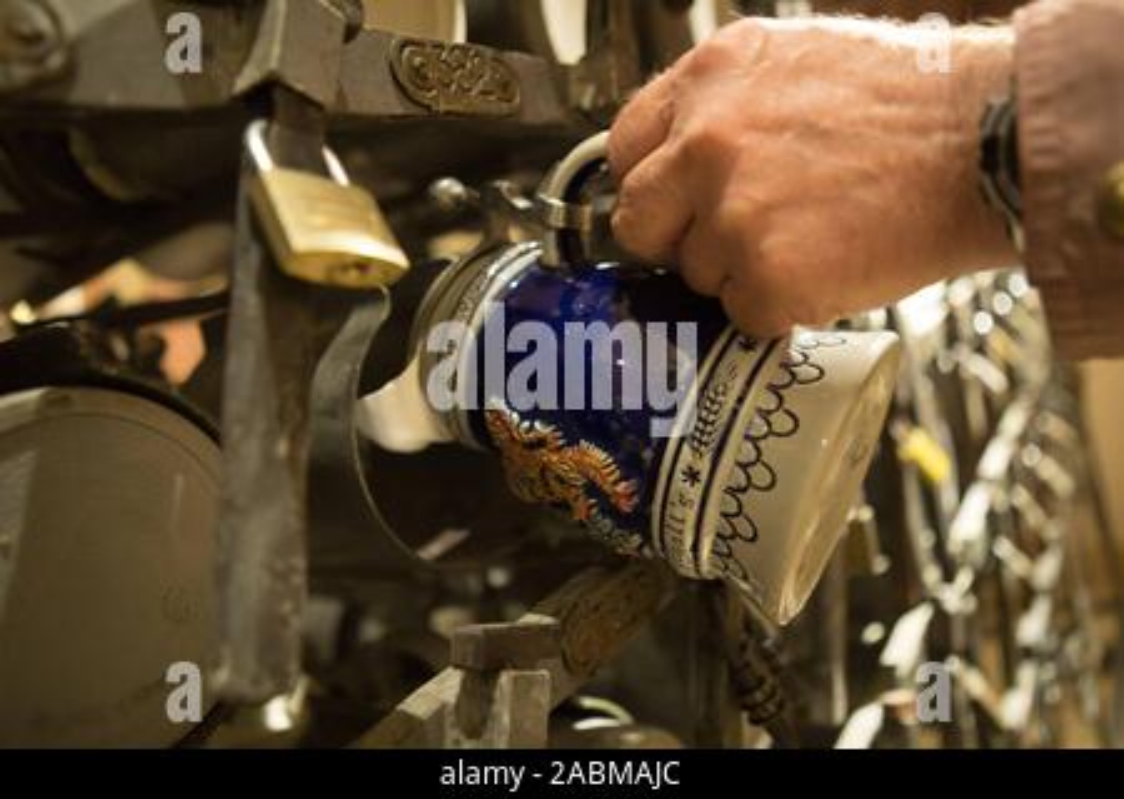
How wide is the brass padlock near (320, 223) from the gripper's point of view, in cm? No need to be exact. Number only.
3
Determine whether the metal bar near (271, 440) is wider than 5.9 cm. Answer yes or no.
no
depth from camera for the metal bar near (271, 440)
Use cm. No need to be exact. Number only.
57
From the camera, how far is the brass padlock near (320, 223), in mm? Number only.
568
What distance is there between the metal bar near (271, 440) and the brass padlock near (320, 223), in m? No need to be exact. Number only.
0.07
